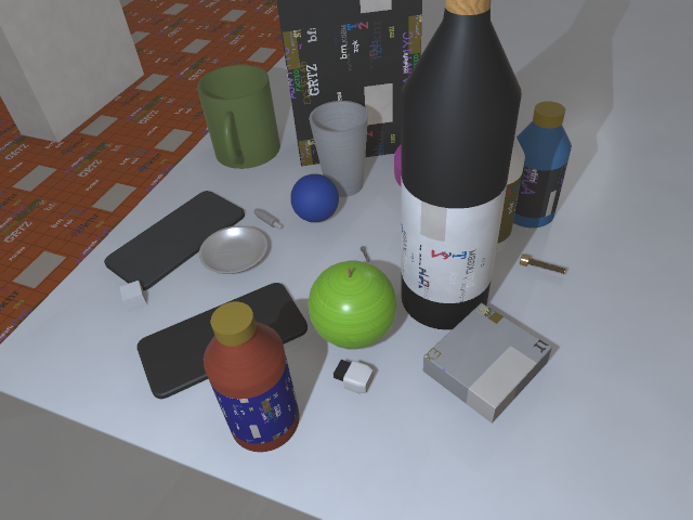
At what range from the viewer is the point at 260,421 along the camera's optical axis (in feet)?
1.494

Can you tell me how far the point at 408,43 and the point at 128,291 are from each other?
0.419 meters

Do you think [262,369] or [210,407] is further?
[210,407]

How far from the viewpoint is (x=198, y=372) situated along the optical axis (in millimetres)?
541

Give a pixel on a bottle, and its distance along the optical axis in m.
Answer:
(251, 379), 0.419 m

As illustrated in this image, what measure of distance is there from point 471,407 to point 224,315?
23.4cm

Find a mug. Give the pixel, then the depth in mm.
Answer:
[239, 115], 721 mm

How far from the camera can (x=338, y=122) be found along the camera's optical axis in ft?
2.314

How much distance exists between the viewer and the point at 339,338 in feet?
1.703

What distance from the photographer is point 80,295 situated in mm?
632

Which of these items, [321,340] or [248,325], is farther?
[321,340]

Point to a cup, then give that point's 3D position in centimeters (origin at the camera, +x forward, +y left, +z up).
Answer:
(341, 145), at (65.8, 0.6, 13.0)

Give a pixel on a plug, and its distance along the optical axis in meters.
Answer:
[354, 376], 0.515 meters

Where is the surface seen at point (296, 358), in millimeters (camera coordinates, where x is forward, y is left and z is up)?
(555, 48, -94)

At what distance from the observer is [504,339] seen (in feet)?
1.716

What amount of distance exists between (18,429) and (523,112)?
2.381ft

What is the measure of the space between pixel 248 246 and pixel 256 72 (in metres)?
0.253

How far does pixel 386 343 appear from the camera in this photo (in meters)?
0.560

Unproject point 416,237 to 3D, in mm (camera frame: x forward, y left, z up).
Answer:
(500, -60, 19)

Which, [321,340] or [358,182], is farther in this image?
[358,182]

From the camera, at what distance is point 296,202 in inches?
25.95
